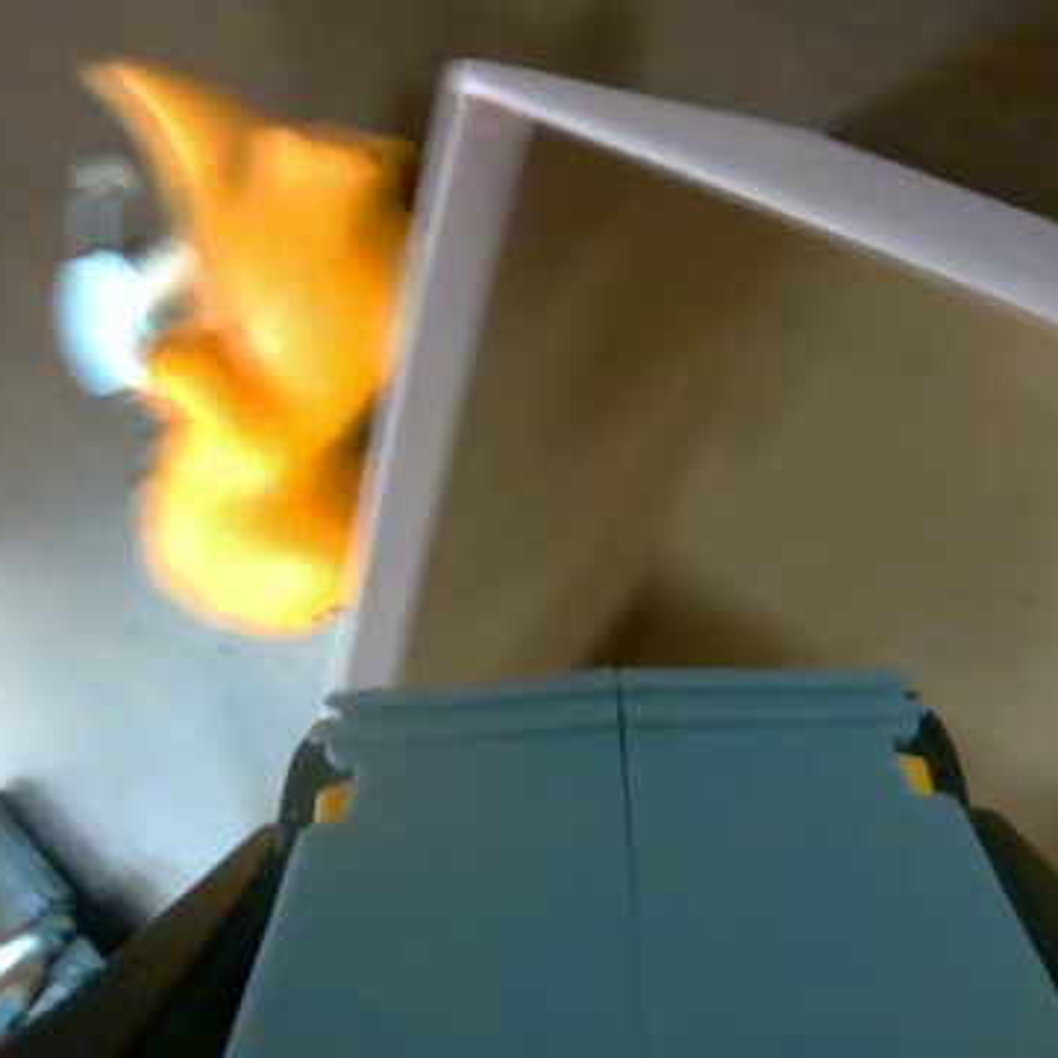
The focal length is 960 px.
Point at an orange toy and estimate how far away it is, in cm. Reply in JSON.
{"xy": [283, 195], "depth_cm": 21.4}
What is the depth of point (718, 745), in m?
0.09
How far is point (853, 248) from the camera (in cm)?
19.3
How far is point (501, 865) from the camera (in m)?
0.08
